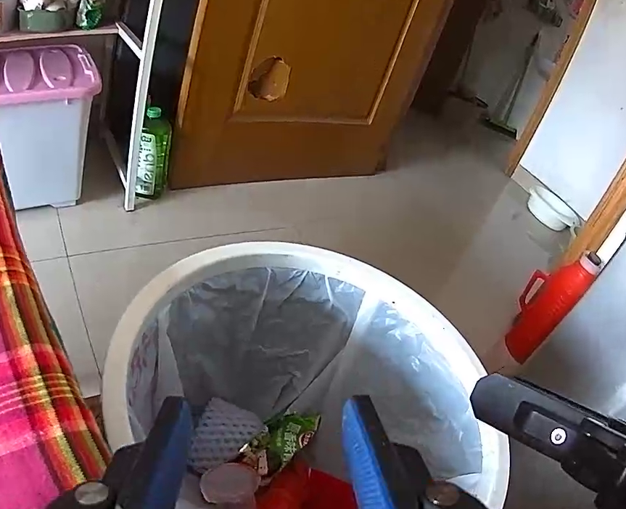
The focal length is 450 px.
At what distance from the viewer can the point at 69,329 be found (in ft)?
2.368

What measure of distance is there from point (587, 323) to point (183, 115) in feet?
3.098

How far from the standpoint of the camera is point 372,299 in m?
0.328

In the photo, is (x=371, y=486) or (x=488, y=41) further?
(x=488, y=41)

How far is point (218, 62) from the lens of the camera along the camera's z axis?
0.970 meters

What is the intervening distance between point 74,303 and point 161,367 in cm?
61.9

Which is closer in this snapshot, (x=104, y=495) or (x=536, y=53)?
(x=104, y=495)

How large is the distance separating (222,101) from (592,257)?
0.960 m

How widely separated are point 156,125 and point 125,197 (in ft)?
0.623

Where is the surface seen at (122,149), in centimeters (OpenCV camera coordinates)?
(-48.7, -28.2, 106.3)

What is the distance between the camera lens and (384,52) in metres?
1.236

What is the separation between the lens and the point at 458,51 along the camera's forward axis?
2.525 m

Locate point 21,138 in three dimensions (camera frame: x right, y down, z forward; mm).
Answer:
(-591, -255, 758)

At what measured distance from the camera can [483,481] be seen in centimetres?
22.5

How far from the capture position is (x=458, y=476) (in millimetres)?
251

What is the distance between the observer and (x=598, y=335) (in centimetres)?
51.7

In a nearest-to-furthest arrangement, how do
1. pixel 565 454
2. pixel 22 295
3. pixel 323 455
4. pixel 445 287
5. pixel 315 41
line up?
pixel 565 454, pixel 22 295, pixel 323 455, pixel 315 41, pixel 445 287

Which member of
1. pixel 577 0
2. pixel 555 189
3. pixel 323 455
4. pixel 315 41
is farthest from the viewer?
pixel 577 0

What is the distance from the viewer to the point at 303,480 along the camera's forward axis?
341mm

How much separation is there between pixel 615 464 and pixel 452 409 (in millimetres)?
208

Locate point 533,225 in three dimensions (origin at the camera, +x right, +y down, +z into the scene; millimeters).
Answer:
(1032, -151, 1905)

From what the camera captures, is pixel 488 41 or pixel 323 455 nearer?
pixel 323 455
